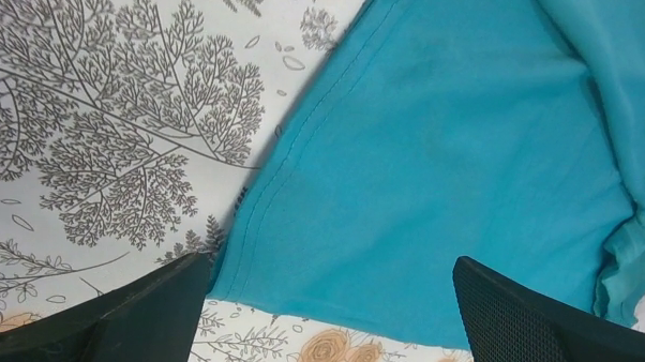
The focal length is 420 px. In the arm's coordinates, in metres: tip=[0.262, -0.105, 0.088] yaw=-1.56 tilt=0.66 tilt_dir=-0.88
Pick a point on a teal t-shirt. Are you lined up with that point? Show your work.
Teal t-shirt: at (447, 144)
Where the gripper would land if it went straight down: (255, 192)
Error right in the picture: about 0.117 m
Error up in the picture: about 0.006 m
Picture right, in the arm's axes = (cos(yaw), sin(yaw)) = (cos(-1.56), sin(-1.56)) = (0.011, -1.000)
Picture up, in the arm's axes = (-sin(yaw), cos(yaw)) = (1.000, 0.011)
Move = error right * picture right + error up * picture up = 0.117 * (0.011, -1.000) + 0.006 * (1.000, 0.011) = (0.007, -0.117) m
Target = tip + move = (0.262, -0.105) + (0.007, -0.117) = (0.269, -0.222) m
Distance to move = sqrt(0.007^2 + (-0.117)^2) = 0.117 m
Lined up (within 0.02 m)? 0.117 >= 0.02, so no
